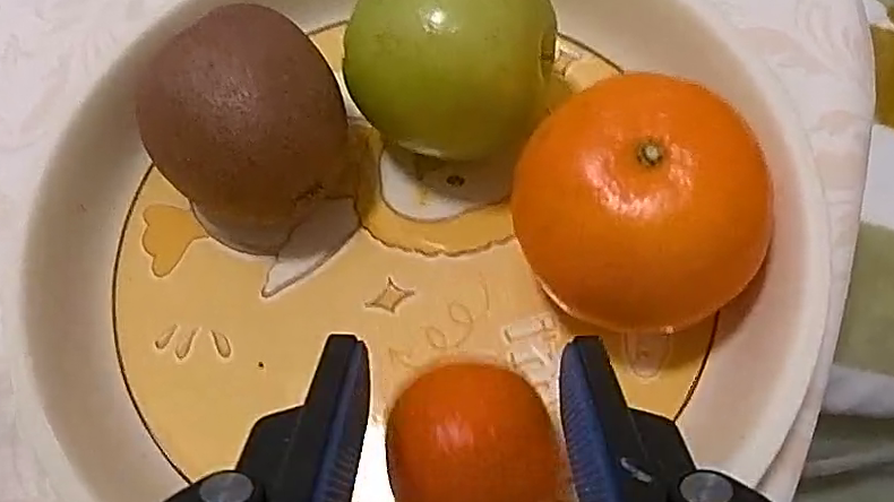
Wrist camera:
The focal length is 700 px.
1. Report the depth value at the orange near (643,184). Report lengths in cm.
about 13.2 cm
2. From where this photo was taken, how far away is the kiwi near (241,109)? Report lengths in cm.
about 16.0 cm
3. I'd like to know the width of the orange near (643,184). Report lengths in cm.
about 5.5 cm
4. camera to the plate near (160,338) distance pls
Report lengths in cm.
about 16.6 cm
